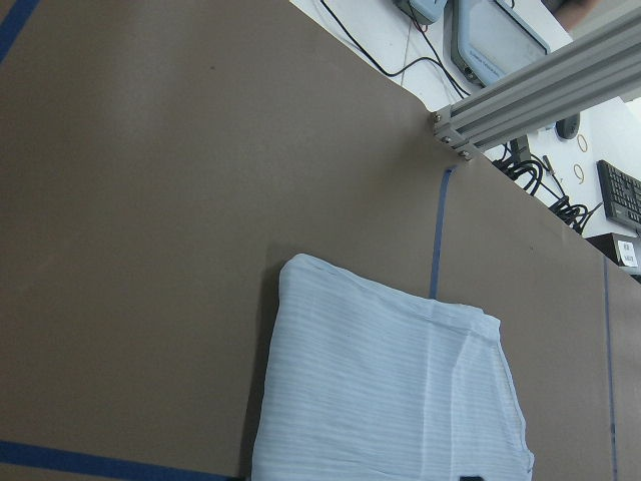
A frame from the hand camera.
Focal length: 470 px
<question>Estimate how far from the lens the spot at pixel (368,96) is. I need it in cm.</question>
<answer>46.9</answer>
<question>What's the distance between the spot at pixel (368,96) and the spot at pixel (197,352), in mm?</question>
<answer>302</answer>
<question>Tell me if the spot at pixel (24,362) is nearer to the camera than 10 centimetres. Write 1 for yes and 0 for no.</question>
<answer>0</answer>
